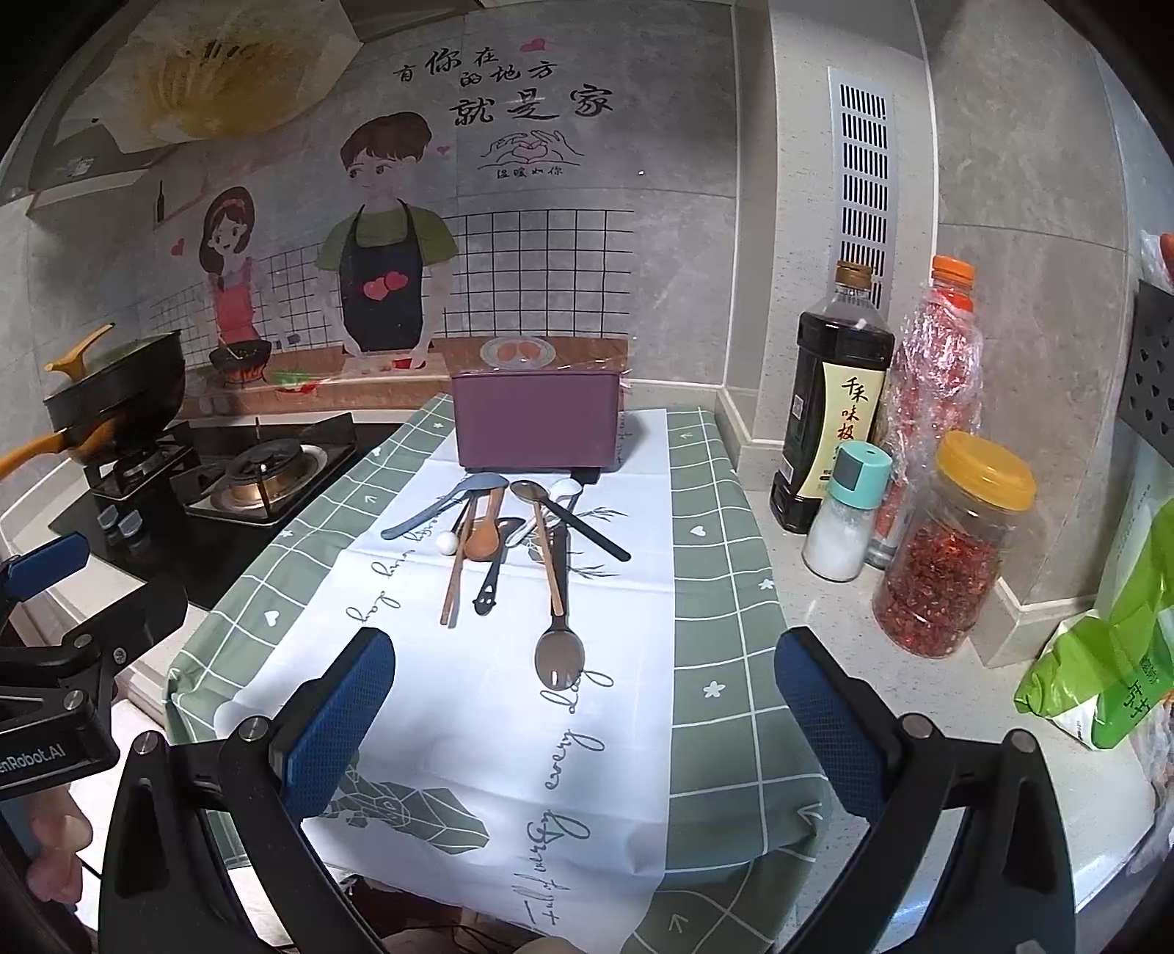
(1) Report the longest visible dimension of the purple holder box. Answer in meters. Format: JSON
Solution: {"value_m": 0.178}
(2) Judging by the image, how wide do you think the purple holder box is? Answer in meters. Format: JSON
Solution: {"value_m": 0.112}
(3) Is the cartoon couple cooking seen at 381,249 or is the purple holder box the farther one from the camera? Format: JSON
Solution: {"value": "cartoon couple cooking"}
